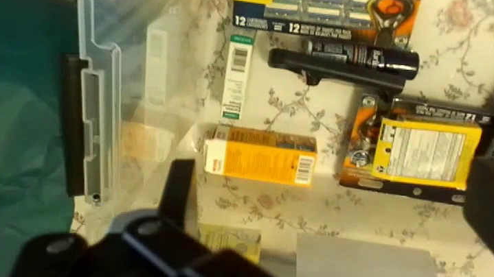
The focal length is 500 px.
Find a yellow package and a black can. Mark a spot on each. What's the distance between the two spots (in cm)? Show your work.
Yellow package: pixel (424, 155), depth: about 60.6 cm
Black can: pixel (396, 62), depth: about 57.2 cm
Gap across the image: about 11.8 cm
Depth gap = 60.6 - 57.2 = 3.4 cm
Straight-line distance = sqrt(gap across the image^2 + depth gap^2) = sqrt(11.8^2 + 3.4^2) = 12.3 cm
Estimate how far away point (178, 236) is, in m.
0.11
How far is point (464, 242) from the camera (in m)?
0.68
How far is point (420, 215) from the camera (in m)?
0.67
